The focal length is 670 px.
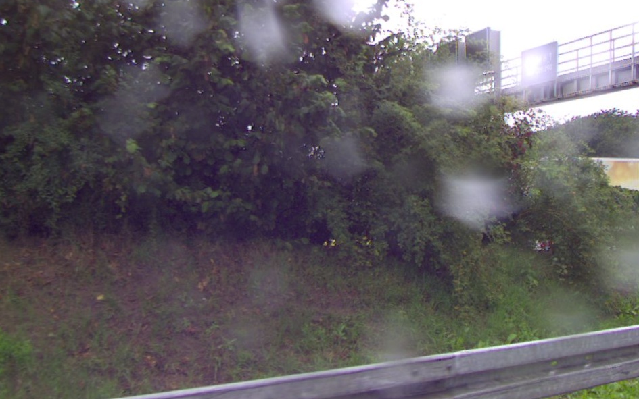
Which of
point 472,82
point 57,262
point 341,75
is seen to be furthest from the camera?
point 472,82

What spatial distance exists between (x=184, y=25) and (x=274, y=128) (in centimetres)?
129

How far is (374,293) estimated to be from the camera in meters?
7.35

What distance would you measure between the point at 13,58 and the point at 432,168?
4.62 metres

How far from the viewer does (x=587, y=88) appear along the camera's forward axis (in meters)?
22.1

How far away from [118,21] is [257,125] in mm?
1761

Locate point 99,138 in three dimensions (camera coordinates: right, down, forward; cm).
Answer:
(-214, -57, 638)

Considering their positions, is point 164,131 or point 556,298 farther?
point 556,298

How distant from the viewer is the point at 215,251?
7185mm

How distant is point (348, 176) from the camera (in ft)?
25.2

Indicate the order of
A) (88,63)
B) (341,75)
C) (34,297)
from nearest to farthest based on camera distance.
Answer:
(34,297) < (88,63) < (341,75)

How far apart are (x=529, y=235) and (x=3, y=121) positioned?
7.92 meters

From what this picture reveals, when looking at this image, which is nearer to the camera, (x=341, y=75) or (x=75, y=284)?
(x=75, y=284)

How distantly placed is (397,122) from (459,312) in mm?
2142

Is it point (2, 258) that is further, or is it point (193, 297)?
point (193, 297)

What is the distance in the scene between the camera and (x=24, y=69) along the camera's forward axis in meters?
6.02

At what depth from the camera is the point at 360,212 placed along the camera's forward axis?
7.81 meters

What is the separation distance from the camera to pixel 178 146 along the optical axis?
6917 mm

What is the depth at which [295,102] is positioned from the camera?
615 cm

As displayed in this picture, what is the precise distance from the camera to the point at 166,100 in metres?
6.80

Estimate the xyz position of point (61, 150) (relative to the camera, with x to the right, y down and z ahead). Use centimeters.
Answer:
(-255, -46, 646)

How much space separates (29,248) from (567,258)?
6814mm

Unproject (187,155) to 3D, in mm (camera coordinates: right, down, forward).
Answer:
(-1406, -452, 7014)
